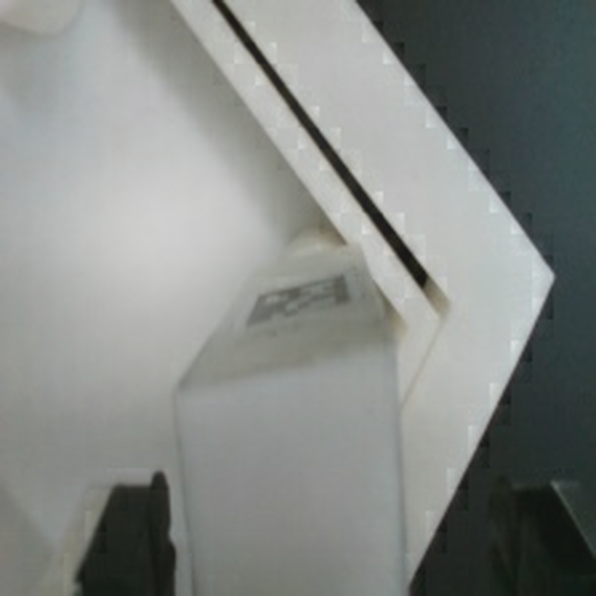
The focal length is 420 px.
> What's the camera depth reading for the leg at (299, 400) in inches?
2.2 in
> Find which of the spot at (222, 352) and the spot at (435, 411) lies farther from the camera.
The spot at (435, 411)
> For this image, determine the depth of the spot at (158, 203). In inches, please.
5.8 in
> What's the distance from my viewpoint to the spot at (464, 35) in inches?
5.4 in
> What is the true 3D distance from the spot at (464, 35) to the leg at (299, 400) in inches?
4.4 in
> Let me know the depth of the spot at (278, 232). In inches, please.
5.7 in
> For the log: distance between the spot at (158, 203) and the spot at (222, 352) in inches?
3.6 in
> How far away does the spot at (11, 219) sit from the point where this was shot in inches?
6.0 in
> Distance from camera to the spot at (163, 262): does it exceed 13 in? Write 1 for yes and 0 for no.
0
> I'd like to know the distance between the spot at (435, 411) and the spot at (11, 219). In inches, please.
5.9 in
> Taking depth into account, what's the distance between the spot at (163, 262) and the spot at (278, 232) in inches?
1.6 in
